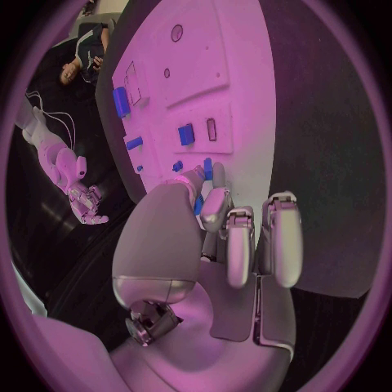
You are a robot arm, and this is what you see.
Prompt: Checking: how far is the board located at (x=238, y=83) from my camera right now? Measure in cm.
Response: It's about 9.3 cm away.

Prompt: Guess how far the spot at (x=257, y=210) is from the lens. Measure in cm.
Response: 15.8 cm.

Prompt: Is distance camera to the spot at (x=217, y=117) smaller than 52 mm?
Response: No.

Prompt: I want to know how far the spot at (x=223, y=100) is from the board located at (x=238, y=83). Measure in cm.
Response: Around 2.5 cm.

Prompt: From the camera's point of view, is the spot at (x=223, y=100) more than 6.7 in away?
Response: No.

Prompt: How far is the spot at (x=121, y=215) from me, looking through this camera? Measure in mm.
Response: It's roughly 1020 mm from the lens.

